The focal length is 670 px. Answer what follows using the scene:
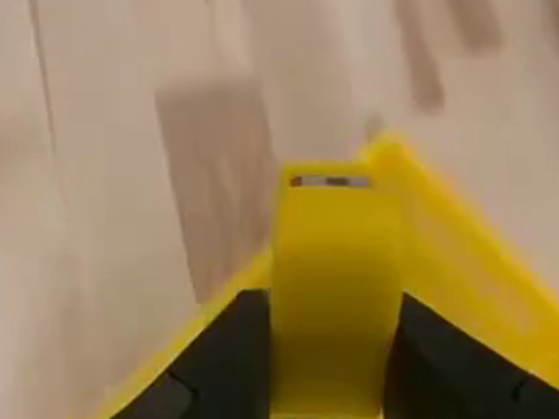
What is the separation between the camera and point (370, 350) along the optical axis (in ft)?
0.302

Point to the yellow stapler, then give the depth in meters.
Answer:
(336, 247), 0.087 meters

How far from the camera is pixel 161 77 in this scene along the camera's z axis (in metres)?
0.283

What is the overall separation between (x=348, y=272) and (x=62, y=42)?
227 mm

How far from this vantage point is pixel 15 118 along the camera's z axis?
0.864 feet

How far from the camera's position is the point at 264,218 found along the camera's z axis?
0.915 ft

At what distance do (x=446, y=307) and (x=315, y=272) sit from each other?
20.4 centimetres

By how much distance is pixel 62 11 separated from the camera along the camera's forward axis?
27.9cm

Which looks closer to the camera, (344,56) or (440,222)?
(440,222)

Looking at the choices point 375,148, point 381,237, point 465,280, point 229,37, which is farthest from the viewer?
point 229,37

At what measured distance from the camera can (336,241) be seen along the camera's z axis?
8.7cm

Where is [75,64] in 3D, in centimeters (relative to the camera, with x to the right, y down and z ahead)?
(-8.5, -6.0, 27.5)

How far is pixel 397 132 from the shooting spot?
305mm

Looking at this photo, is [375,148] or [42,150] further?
[42,150]

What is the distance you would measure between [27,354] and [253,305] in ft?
0.573

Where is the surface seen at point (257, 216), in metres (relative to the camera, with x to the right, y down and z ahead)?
(-0.009, 0.003, 0.279)

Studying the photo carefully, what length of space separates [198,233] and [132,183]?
3.3 centimetres

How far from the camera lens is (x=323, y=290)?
88 millimetres
